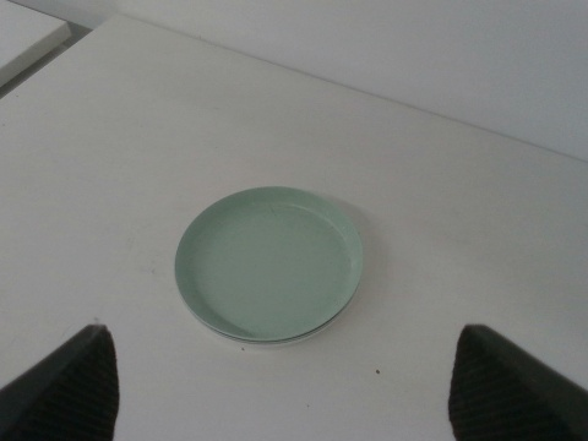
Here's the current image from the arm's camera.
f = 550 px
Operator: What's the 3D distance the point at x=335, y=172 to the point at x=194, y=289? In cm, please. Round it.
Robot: 22 centimeters
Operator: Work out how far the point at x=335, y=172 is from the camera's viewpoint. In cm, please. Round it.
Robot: 65 centimeters
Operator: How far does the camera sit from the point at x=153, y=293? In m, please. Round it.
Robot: 0.54 meters
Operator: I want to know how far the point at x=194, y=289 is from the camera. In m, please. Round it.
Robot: 0.53 meters
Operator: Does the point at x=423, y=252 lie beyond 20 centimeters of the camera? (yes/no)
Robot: yes
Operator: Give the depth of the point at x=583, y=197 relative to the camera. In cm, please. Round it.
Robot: 61 centimeters
